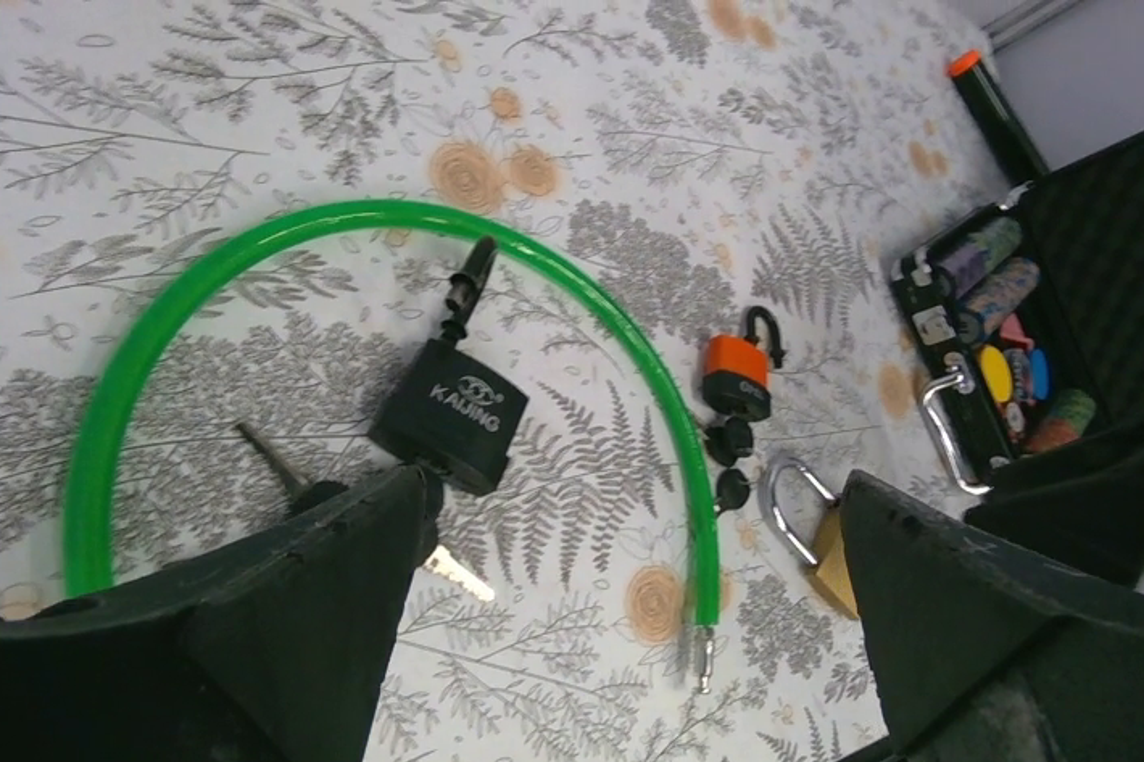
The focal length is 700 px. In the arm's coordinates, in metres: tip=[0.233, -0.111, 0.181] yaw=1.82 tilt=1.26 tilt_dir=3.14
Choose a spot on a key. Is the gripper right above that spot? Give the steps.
Key: at (298, 484)
Spot straight below the gripper: (367, 538)
Error right in the image ~ -0.029 m
Error up in the image ~ 0.019 m
Image right, in the arm's axes = (cos(yaw), sin(yaw)) = (cos(1.82), sin(1.82)) = (-0.247, 0.969)
Image up, in the arm's axes = (-sin(yaw), cos(yaw)) = (-0.969, -0.247)
Move = error right * image right + error up * image up = -0.029 * (-0.247, 0.969) + 0.019 * (-0.969, -0.247) = (-0.011, -0.033) m
Target = tip + move = (0.233, -0.111) + (-0.011, -0.033) = (0.222, -0.144) m
Distance to move = sqrt((-0.011)**2 + (-0.033)**2) = 0.035 m
Lined up (within 0.02 m)? 0.035 >= 0.02, so no
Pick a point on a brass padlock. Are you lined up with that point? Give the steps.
Brass padlock: at (825, 556)
Spot straight below the gripper: (367, 538)
Error right in the image ~ 0.283 m
Error up in the image ~ 0.005 m (measured parallel to the ground, though from here the point appears below the landing spot)
Image right, in the arm's axes = (cos(yaw), sin(yaw)) = (cos(1.82), sin(1.82)) = (-0.247, 0.969)
Image up, in the arm's axes = (-sin(yaw), cos(yaw)) = (-0.969, -0.247)
Move = error right * image right + error up * image up = 0.283 * (-0.247, 0.969) + 0.005 * (-0.969, -0.247) = (-0.075, 0.273) m
Target = tip + move = (0.233, -0.111) + (-0.075, 0.273) = (0.158, 0.162) m
Distance to move = sqrt((-0.075)**2 + 0.273**2) = 0.283 m
Lined up (within 0.02 m)? 0.283 >= 0.02, so no
